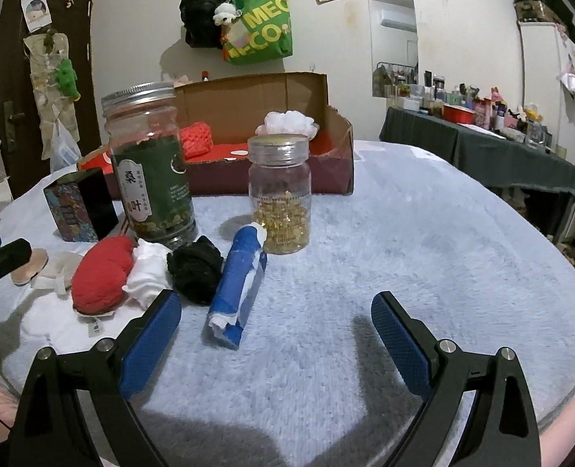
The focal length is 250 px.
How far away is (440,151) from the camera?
0.725 metres

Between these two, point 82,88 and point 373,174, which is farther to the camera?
point 82,88

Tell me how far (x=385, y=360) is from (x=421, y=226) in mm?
137

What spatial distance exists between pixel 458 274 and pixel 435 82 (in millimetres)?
1219

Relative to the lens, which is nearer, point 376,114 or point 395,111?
point 395,111

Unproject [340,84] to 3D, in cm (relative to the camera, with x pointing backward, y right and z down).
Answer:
(-112.9, 29.3, -78.8)

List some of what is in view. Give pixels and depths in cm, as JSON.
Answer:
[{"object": "blue tube", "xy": [242, 284], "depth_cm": 12.0}, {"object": "tall green-labelled jar", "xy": [150, 168], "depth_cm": 14.1}, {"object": "black fuzzy ball", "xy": [195, 268], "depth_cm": 12.1}, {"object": "red-lined cardboard box", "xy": [332, 161], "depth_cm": 22.6}, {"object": "crumpled white cloth", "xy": [148, 270], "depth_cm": 12.3}]

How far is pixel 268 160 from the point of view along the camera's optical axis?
143 mm

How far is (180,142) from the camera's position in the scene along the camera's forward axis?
0.521ft

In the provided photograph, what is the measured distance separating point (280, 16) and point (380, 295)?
121.8cm

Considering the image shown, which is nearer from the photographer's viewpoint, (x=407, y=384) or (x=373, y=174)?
(x=407, y=384)

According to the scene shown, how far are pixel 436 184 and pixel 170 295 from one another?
1.056 feet

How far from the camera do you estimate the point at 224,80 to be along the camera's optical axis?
1.323ft

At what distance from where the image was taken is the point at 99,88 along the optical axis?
3.472ft

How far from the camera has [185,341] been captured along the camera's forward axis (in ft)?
0.365

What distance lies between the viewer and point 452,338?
0.335 feet

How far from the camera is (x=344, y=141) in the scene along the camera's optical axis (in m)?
0.216

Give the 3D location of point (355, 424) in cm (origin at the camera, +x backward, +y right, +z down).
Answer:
(-7.5, 2.8, 7.7)
